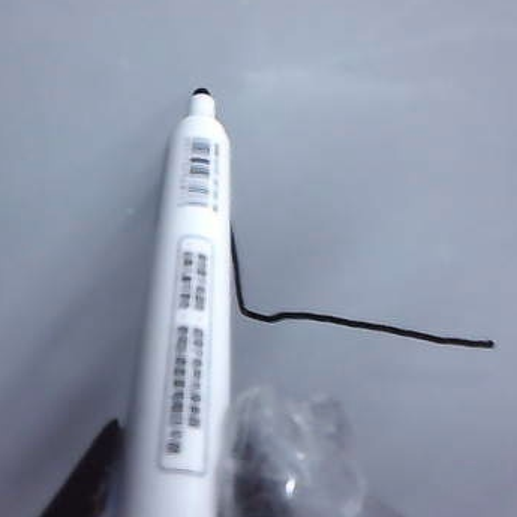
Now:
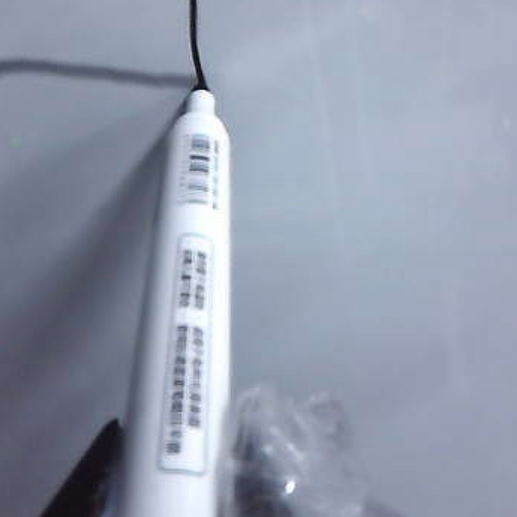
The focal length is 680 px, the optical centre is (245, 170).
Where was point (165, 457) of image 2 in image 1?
moved
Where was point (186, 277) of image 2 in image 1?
moved
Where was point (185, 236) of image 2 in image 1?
moved
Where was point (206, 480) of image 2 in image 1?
moved
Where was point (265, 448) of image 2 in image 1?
moved
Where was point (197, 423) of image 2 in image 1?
moved
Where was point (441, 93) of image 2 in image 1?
out of view
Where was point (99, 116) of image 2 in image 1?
[380, 365]
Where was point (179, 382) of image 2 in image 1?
moved
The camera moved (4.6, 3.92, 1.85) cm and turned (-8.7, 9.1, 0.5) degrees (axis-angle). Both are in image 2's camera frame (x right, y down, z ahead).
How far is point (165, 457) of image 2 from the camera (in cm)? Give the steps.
Same point in image 1: it moved, so can't triangulate
Depth by eye ≈ 8.6 cm
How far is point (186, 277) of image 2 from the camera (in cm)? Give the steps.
Same point in image 1: it moved, so can't triangulate
Depth by eye ≈ 11.2 cm
